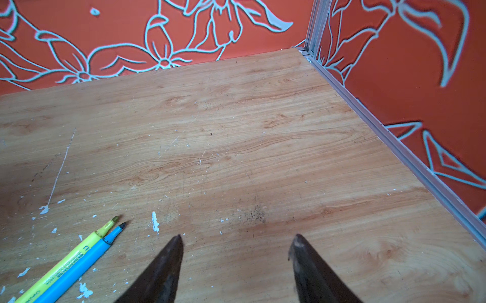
how far sideways is the yellow pen at <49, 278> from the tool tip
[inches] Leave out the unit. Positive means right.
Answer: -8.1
The yellow pen at <49, 278> relative to the end effector axis, up/down, as seen from the wrist camera (inches)? Leave out the unit. Positive means down.
Answer: +4.7
What's the image-vertical offset of the blue pen at <68, 279> from the gripper's line in the wrist camera (inches)? Leave out the unit. Use signs: + is down.
Answer: +4.8
